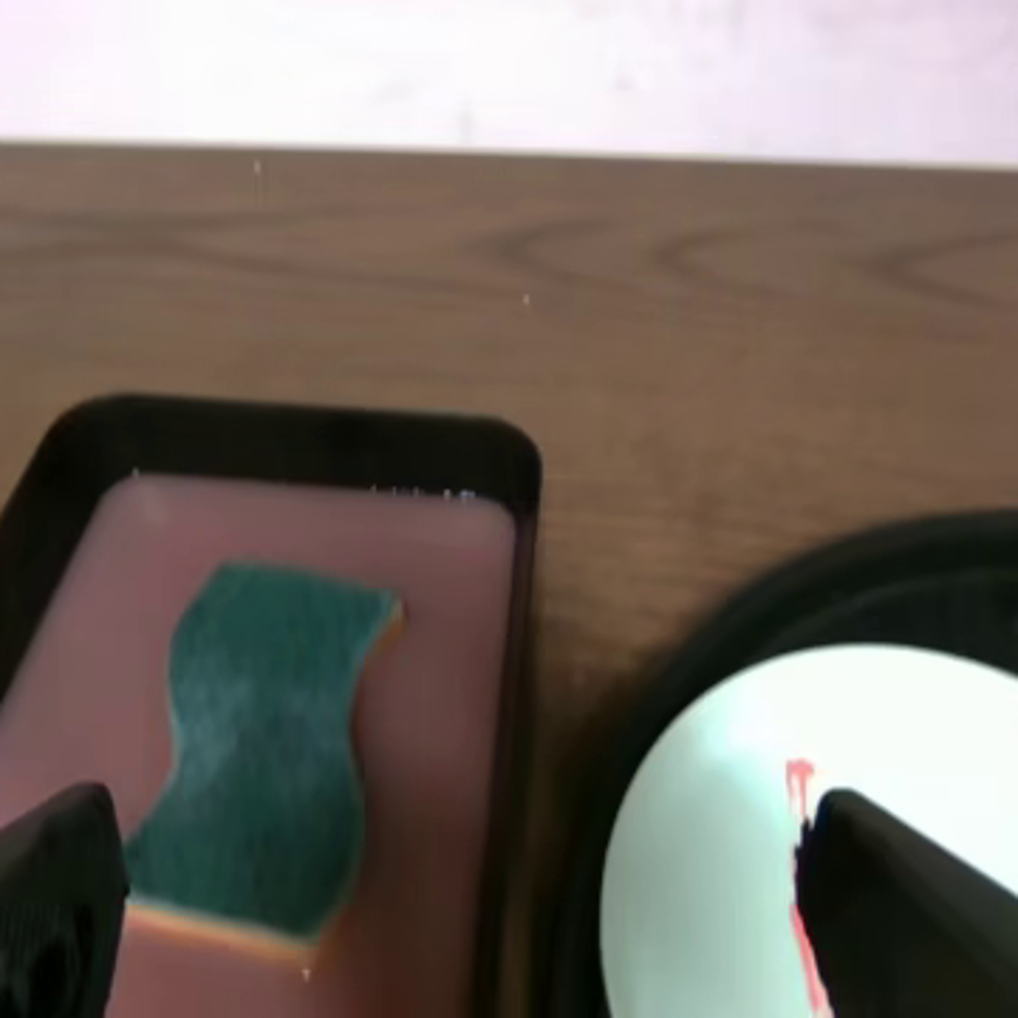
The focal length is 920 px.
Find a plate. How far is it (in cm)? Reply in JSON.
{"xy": [897, 722], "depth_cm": 29.4}
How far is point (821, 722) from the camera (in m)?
0.296
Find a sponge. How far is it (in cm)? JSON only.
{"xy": [244, 846], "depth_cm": 25.2}
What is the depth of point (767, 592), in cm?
32.3
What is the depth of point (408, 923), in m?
0.266
